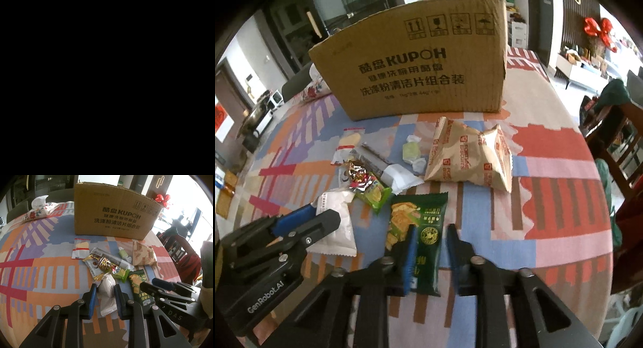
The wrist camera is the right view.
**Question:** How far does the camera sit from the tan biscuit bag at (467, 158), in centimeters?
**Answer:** 13.1

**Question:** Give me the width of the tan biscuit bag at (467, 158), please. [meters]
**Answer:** 0.045

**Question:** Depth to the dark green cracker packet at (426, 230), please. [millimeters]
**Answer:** 122

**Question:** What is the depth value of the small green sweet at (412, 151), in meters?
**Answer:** 0.172

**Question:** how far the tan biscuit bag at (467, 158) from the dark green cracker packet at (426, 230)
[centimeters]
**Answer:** 6.6

